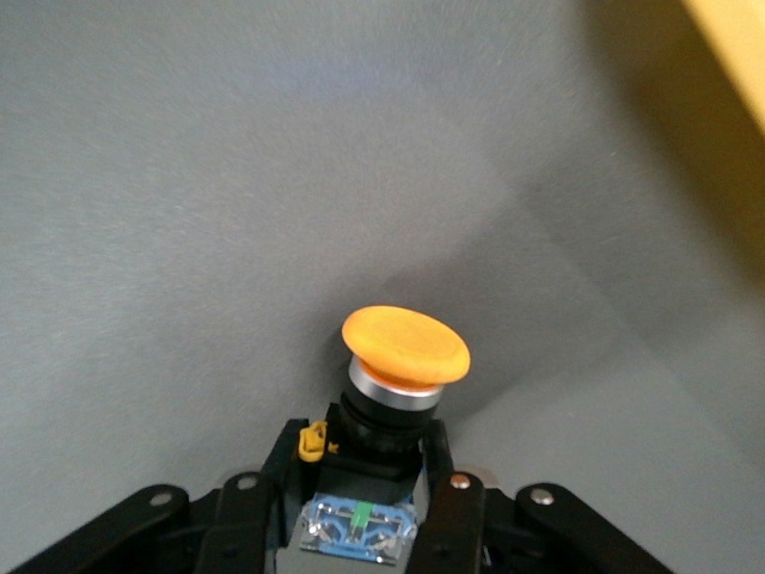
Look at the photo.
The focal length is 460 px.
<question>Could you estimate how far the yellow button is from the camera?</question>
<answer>134mm.</answer>
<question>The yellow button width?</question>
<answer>38mm.</answer>
